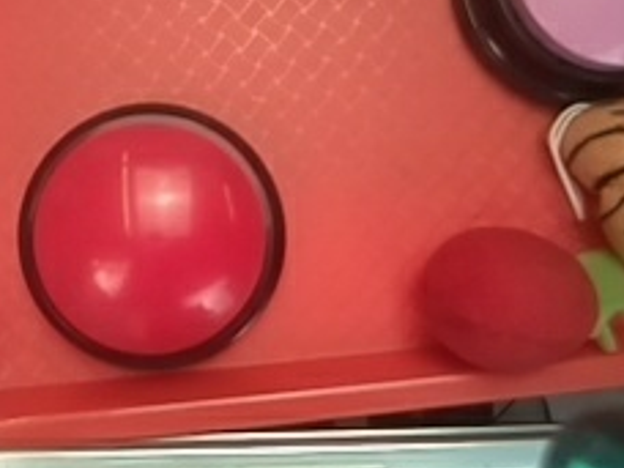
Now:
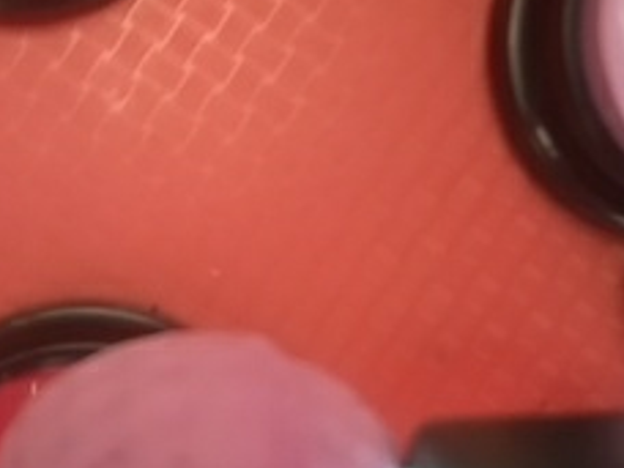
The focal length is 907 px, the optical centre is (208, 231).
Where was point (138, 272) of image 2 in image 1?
[201, 94]
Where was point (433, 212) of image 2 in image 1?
[405, 75]
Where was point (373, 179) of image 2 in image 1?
[364, 49]
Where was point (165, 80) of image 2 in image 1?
out of view
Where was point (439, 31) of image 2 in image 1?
out of view
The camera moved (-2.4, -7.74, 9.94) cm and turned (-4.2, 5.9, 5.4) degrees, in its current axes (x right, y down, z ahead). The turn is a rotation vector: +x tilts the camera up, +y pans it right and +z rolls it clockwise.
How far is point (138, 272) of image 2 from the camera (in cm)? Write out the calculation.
In image 1: (201, 94)
Lens distortion: small
Corrected for the turn = (201, 94) rotated by (4.2, -5.9, -5.4) degrees = (90, 30)
Disparity in y = 30 - 272 = -242 px
Pixels from centre = 30 - 231 = -201 px
Depth = (focal length · move down - pixels from centre · move ahead) / disparity = (907 · (-7.74) - (-201) · 9.94) / (-242) = (-7020.18 - (-1997.94)) / (-242) = -5022.24 / (-242) = 20.8 cm
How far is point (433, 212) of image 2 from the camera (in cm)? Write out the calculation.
In image 1: (405, 75)
Lens distortion: small
Corrected for the turn = (405, 75) rotated by (4.2, -5.9, -5.4) degrees = (293, -5)
Disparity in y = -5 - 212 = -217 px
Pixels from centre = -5 - 231 = -236 px
Depth = (focal length · move down - pixels from centre · move ahead) / disparity = (907 · (-7.74) - (-236) · 9.94) / (-217) = (-7020.18 - (-2345.84)) / (-217) = -4674.34 / (-217) = 21.5 cm
